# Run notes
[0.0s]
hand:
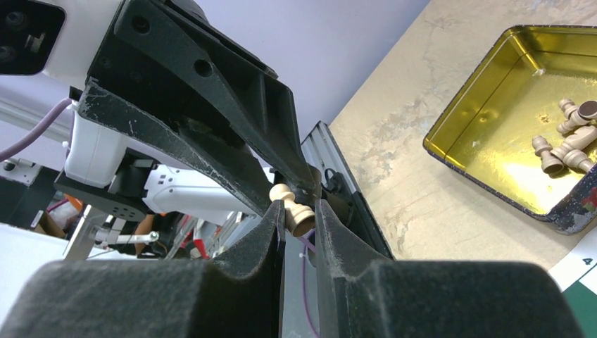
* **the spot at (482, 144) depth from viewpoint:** 0.374 m
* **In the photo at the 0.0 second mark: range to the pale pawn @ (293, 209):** 0.141 m
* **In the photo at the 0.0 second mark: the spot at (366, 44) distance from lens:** 0.636 m
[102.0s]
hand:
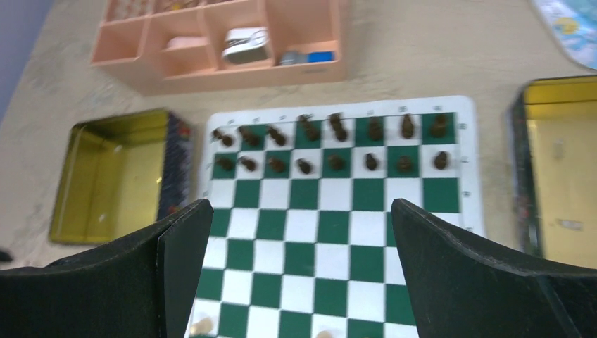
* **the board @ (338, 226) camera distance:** 0.337 m
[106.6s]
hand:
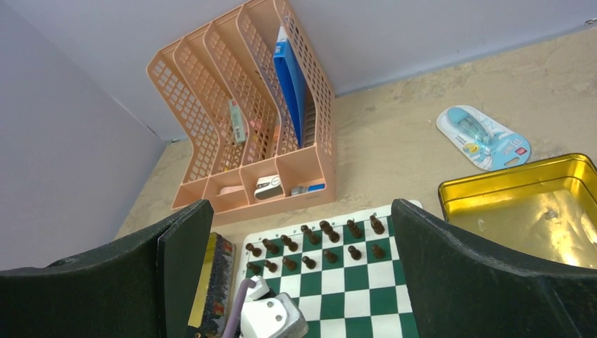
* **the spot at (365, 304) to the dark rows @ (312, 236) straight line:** 0.135 m
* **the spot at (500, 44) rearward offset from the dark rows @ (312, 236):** 0.092 m
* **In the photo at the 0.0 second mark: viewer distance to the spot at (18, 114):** 0.582 m
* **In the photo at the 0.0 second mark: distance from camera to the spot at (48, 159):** 0.736 m
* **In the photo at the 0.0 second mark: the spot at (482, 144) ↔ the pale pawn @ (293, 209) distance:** 0.328 m
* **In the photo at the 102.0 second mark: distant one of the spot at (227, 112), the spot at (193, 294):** the spot at (227, 112)
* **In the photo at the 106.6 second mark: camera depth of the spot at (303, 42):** 0.613 m
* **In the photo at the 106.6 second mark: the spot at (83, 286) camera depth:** 0.063 m
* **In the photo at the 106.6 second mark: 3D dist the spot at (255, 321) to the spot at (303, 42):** 0.521 m
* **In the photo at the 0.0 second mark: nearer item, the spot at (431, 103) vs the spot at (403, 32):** the spot at (431, 103)
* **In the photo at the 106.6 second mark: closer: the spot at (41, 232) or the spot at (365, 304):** the spot at (365, 304)
